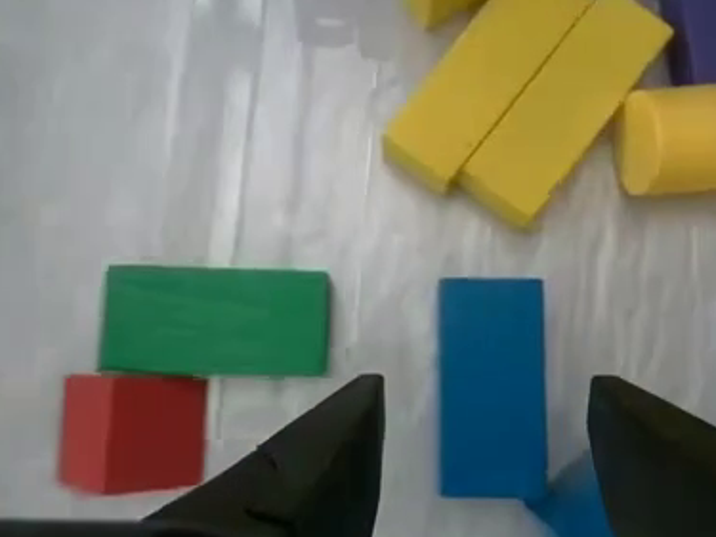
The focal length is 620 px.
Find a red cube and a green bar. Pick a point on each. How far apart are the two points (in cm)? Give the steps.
Red cube: pixel (134, 434), depth ≈ 16.2 cm
Green bar: pixel (218, 323), depth ≈ 16.7 cm
Offset in the image plane ≈ 3.6 cm
Depth offset = 16.7 − 16.2 = 0.5 cm
Total distance = √(offset in the image plane² + depth offset²) = √(3.6² + 0.5²) = 3.6 cm
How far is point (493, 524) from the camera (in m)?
0.178
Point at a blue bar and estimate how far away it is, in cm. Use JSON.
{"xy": [491, 388], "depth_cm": 16.9}
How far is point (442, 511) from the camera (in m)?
0.178
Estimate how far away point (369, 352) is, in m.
0.182
